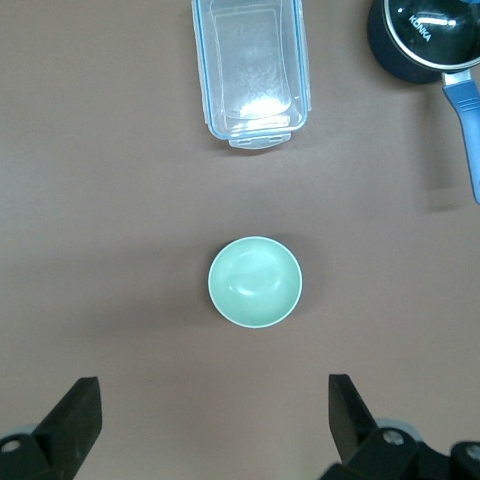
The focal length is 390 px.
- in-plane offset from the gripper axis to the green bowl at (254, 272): 3.6 centimeters right and 3.8 centimeters down
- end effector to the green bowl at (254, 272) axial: 43.3 centimeters
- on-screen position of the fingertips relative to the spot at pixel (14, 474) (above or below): above
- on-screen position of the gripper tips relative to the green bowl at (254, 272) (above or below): below
